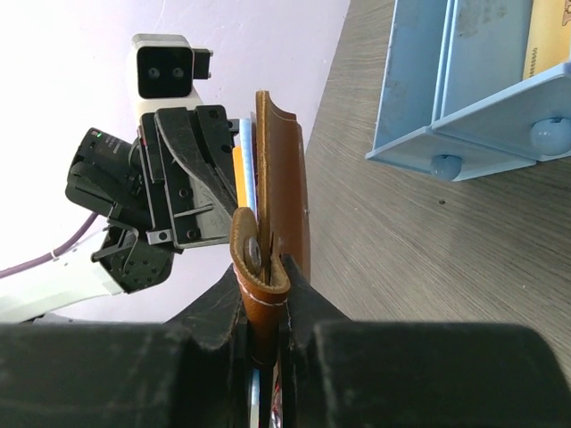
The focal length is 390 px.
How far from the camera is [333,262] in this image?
0.482 m

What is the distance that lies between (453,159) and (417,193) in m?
0.099

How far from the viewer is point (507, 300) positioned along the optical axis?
233 millimetres

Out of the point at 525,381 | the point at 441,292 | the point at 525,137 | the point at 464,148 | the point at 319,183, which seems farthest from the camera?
the point at 319,183

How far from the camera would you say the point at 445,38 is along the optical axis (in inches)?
8.61

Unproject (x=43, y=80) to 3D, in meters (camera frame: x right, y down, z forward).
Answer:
(-0.414, -0.228, 0.641)

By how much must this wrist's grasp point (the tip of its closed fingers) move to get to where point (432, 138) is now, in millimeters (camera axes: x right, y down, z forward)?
(91, -60, 72)

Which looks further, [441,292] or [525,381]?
[441,292]

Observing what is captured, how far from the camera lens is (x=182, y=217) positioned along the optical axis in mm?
269

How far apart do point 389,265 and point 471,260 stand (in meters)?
0.100

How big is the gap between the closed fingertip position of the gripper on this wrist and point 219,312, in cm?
6.6

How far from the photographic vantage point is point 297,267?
4.82 inches

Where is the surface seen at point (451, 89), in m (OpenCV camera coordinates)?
(0.091, -0.068, 0.213)

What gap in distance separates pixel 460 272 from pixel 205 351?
270 millimetres

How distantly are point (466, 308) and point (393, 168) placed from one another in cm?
17.1

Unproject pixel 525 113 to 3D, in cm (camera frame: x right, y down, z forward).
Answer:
(10.9, -4.6, 17.8)

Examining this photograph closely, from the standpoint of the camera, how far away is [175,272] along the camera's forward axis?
809 mm

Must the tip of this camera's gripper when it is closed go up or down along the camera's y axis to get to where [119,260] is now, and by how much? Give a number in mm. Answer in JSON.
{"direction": "down", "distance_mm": 29}

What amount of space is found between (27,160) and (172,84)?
54.5 centimetres

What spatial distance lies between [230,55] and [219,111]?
17.67 inches

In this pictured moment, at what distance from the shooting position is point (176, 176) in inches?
10.69

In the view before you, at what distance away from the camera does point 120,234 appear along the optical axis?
1.258 ft

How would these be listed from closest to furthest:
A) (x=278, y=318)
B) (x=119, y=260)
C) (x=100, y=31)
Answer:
(x=278, y=318), (x=119, y=260), (x=100, y=31)

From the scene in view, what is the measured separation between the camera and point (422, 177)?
1.122 ft

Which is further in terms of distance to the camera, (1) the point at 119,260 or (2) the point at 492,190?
(1) the point at 119,260

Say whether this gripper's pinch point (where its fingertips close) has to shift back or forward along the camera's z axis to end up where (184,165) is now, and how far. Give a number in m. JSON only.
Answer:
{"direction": "forward", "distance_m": 0.099}
